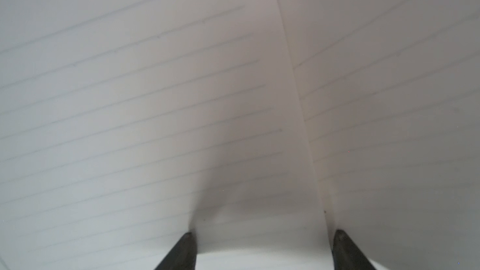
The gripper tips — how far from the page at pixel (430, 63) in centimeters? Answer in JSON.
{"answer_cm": 9.1}
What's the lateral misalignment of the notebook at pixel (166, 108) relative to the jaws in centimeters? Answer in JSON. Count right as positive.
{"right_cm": -3.9}
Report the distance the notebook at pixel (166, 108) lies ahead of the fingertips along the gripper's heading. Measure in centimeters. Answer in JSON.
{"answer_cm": 1.2}
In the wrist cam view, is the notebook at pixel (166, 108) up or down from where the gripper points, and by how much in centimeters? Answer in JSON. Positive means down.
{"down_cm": -5.5}
